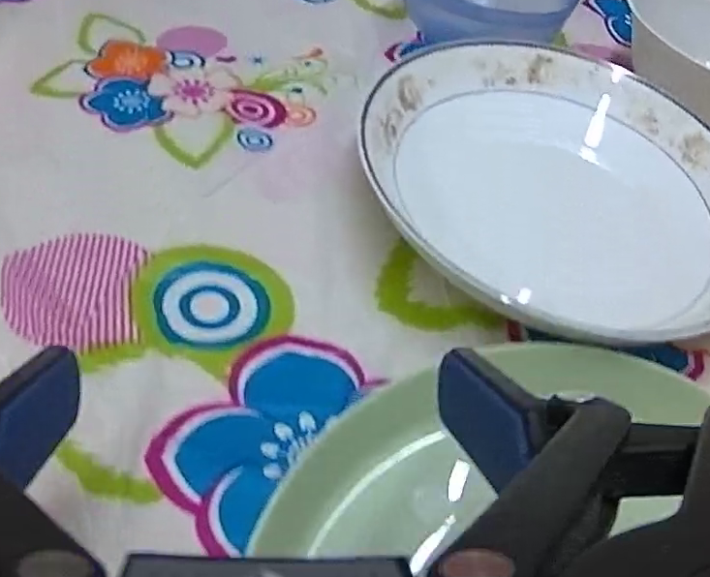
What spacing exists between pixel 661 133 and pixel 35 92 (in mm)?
296

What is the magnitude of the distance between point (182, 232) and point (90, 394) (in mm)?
75

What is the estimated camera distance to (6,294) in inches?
8.94

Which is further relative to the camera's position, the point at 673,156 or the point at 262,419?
the point at 673,156

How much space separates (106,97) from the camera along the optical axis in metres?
0.31

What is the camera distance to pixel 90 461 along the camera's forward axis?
196 mm

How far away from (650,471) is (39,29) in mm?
356

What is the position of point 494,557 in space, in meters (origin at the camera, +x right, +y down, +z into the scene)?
(0.014, 0.027, 0.069)

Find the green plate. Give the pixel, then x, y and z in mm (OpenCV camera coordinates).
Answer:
(451, 485), at (29, 59, 208)

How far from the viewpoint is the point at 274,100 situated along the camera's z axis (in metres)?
0.32

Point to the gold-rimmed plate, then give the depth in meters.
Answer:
[587,130], 0.325 meters

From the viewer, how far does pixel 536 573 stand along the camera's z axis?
0.07m

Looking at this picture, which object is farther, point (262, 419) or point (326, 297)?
point (326, 297)

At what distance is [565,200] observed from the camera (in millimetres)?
298

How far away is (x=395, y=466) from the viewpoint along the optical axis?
20.7 cm

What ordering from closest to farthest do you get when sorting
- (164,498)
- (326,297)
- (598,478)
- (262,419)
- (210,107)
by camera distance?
(598,478), (164,498), (262,419), (326,297), (210,107)

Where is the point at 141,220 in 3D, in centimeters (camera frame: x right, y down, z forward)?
(-7.9, -2.5, 26.1)

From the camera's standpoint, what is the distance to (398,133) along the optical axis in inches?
11.54
